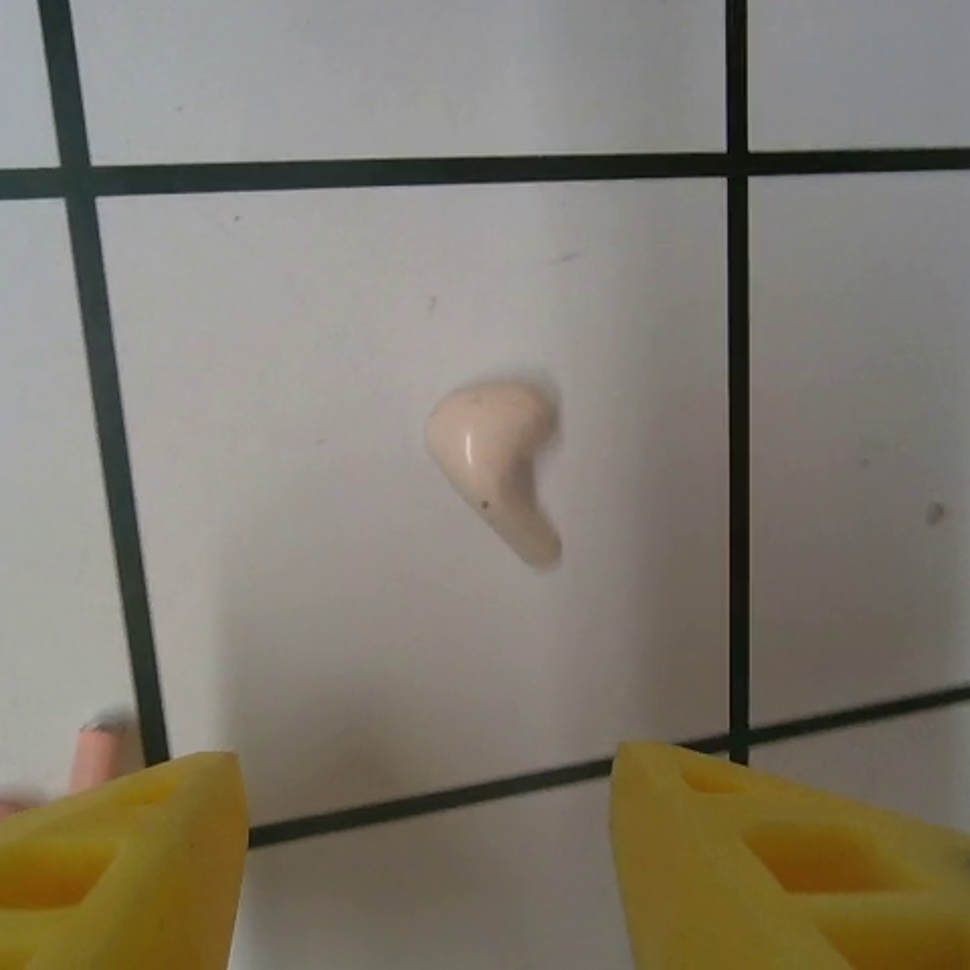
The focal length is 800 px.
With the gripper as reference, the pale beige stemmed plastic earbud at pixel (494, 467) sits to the right.
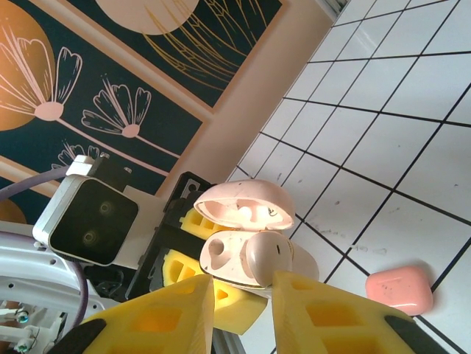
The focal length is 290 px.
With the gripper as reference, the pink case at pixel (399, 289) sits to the right.
